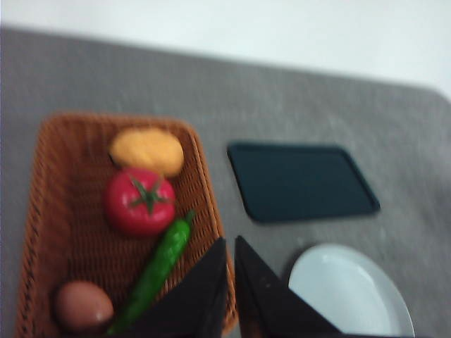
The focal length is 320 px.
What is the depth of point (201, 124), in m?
0.575
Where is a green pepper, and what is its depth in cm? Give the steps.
Location: (174, 241)
Endpoints: (144, 269), (164, 280)
Size in the image = √((164 - 144)² + (280 - 269)²) = 23 px
Physical size ≈ 2.5 cm
Distance from the camera = focal length · physical size / size in the image = 320 · 2.5 / 23 = 34.8 cm
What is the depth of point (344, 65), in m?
0.889
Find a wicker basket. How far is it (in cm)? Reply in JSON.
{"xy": [71, 243], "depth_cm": 36.4}
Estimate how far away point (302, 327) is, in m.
0.068
